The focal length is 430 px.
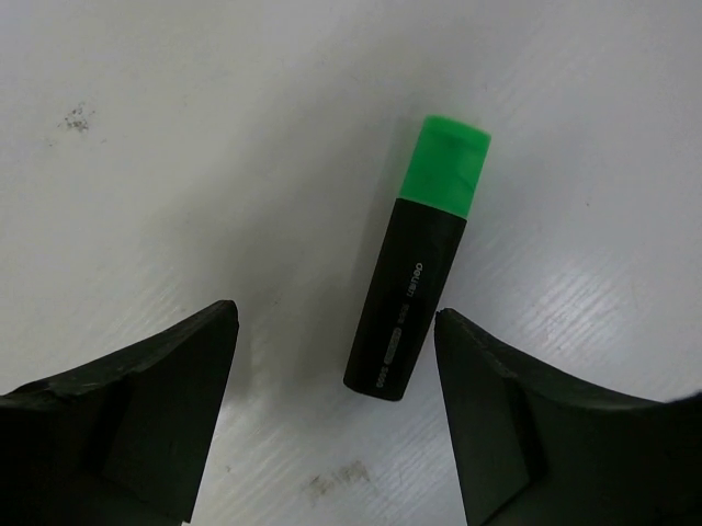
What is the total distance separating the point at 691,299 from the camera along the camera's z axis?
180mm

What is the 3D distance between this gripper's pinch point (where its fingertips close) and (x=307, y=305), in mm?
20

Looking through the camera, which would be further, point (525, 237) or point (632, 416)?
point (525, 237)

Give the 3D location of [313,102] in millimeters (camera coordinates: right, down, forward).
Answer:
(-14, -62, 161)

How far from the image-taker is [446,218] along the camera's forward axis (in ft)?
0.501

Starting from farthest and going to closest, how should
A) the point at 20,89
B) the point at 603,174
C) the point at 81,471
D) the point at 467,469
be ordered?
the point at 603,174 > the point at 20,89 > the point at 467,469 > the point at 81,471

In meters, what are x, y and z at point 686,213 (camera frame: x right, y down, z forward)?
(0.139, -0.022, 0.177)

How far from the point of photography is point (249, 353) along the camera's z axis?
0.165 metres

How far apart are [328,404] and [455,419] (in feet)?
0.208

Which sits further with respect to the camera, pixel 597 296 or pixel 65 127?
pixel 597 296

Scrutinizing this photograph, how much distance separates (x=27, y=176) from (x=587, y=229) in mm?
214

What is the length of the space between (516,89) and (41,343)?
205 mm

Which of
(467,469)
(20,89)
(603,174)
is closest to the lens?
(467,469)

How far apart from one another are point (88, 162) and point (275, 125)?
2.74 inches

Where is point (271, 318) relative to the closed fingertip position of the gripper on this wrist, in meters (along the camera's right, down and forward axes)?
(-0.024, 0.003, 0.016)

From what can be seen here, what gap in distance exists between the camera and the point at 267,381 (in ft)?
0.546

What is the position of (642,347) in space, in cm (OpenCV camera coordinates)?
(12.2, 3.4, 17.9)

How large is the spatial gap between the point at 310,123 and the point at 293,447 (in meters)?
0.126

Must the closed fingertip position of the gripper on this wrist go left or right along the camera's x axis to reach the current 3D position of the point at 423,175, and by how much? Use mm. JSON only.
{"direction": "right", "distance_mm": 32}

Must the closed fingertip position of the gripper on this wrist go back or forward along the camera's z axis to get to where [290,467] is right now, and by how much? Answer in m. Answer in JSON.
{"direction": "forward", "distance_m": 0.020}

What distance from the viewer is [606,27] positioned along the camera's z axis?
0.554 ft

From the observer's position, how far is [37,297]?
157 mm

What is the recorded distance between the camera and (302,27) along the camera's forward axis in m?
0.159

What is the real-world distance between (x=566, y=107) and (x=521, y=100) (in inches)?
0.75

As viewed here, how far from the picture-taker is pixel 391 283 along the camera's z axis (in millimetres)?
156

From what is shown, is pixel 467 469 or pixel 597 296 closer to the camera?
pixel 467 469

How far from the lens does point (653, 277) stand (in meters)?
0.178
